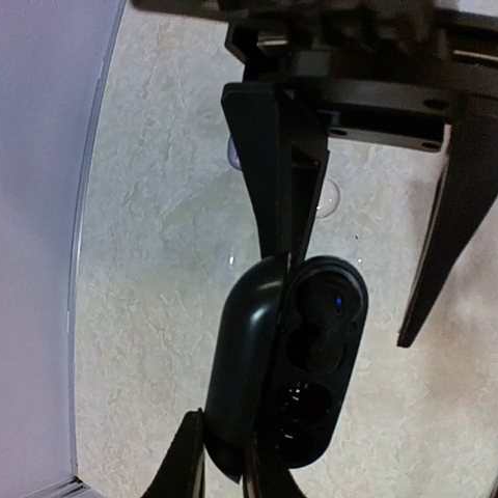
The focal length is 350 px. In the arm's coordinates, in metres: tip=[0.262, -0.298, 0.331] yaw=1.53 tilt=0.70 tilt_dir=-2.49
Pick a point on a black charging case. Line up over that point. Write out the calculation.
Black charging case: at (293, 363)
Where the gripper would land: (223, 427)
Error right in the image ≈ 0.018 m
Error up in the image ≈ 0.020 m
Image right, in the arm's axes = (cos(yaw), sin(yaw)) = (cos(1.53), sin(1.53)) = (0.041, 0.999)
Image up, in the arm's axes = (-sin(yaw), cos(yaw)) = (-0.999, 0.041)
Move = error right × image right + error up × image up = 0.018 × (0.041, 0.999) + 0.020 × (-0.999, 0.041) = (-0.019, 0.019) m
New position = tip + move = (0.262, -0.298) + (-0.019, 0.019) = (0.243, -0.279) m
Length of the move = √((-0.019)² + 0.019²) = 0.027 m
Lined up already (within 0.02 m)? 0.027 ≥ 0.02, so no
